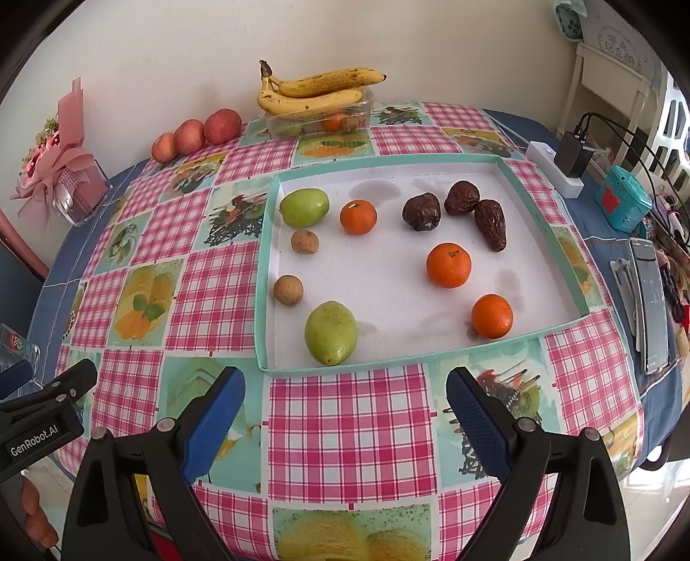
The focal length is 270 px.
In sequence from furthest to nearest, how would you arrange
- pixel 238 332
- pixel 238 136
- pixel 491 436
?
1. pixel 238 136
2. pixel 238 332
3. pixel 491 436

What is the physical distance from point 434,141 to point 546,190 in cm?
18.0

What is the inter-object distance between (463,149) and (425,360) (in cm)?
31.2

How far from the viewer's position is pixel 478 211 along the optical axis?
9.09 inches

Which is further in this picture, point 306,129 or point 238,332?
point 306,129

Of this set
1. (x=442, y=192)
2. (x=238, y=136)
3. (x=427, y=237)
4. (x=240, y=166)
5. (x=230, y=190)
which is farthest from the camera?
(x=238, y=136)

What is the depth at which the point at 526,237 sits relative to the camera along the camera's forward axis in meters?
0.24

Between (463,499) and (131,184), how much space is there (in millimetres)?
753

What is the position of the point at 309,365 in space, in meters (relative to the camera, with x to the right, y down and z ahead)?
(-0.027, 0.054, 0.202)

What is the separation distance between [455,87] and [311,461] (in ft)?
2.15

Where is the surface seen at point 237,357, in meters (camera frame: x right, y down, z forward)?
(-0.092, 0.053, 0.212)

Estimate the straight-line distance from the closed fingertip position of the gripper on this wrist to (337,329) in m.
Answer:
0.05

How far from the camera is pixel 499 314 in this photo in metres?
0.18

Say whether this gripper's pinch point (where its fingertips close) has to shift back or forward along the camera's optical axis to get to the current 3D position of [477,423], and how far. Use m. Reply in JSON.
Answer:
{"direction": "back", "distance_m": 0.053}

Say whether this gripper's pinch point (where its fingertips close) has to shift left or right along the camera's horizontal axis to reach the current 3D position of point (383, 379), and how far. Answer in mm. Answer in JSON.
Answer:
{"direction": "right", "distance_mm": 28}

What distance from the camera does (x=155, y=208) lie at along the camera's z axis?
34.2 cm

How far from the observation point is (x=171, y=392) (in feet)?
0.65

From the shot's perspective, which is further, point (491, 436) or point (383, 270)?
point (383, 270)

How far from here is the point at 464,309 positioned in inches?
8.25

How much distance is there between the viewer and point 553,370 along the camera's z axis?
0.17 metres

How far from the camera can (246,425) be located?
18.2 centimetres

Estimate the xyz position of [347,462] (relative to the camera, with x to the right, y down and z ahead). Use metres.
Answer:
(0.003, 0.117, 0.162)

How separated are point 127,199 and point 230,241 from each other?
0.36 metres

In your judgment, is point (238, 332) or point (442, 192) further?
point (442, 192)

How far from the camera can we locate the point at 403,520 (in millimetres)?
132

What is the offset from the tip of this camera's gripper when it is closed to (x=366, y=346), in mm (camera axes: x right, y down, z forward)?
(17, 3, 76)

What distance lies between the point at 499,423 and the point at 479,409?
0.01 metres
